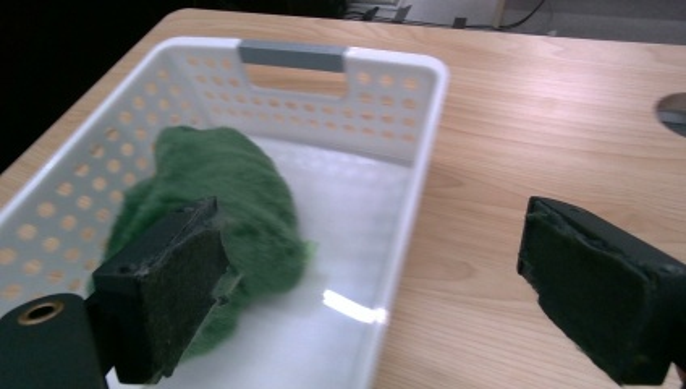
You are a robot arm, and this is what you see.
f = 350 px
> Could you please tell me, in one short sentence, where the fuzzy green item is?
The fuzzy green item is inside the white basket.
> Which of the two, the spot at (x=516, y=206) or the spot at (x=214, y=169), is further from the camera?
The spot at (x=516, y=206).
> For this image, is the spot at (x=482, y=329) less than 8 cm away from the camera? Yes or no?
No.
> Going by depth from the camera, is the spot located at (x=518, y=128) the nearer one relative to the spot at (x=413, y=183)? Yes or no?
No.
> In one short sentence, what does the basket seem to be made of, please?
The basket seems to be made of plastic.
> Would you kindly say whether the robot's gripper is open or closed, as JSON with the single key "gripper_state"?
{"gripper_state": "open"}
